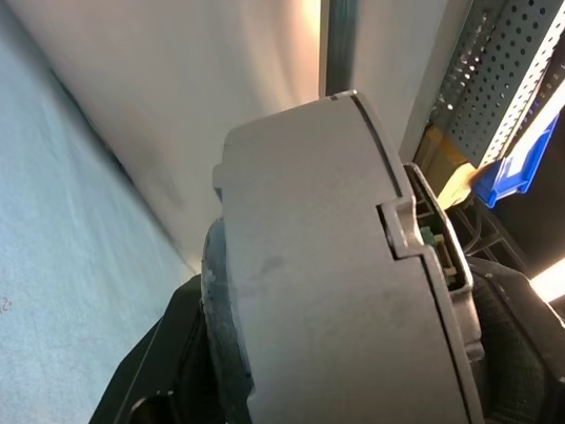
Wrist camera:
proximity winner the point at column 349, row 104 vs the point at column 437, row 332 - the point at column 437, row 332
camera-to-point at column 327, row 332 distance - 6.4 cm
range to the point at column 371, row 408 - 6.1 cm
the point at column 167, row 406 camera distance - 6.3 cm
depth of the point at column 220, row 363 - 7.4 cm
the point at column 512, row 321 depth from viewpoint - 6.5 cm
